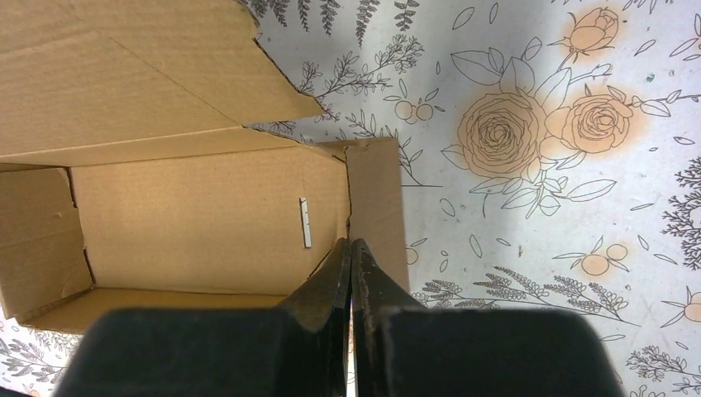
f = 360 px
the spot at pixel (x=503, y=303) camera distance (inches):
7
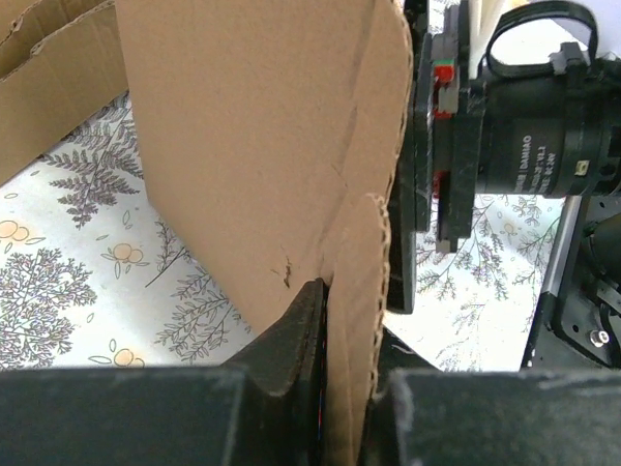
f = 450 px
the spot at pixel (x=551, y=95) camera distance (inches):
7
